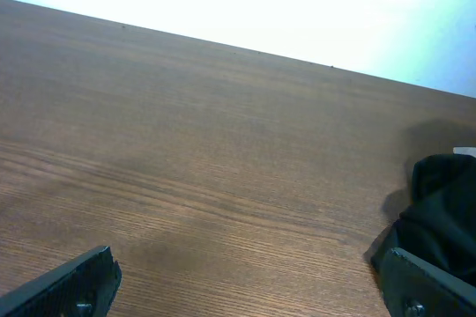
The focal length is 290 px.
Question: need to line the fingers up with the black garment at pixel (464, 228), which way, left or right?
Answer: Right.

Question: How far must the jaws travel forward to reach the level of the black garment at pixel (464, 228)?
Answer: 13.0 centimeters.

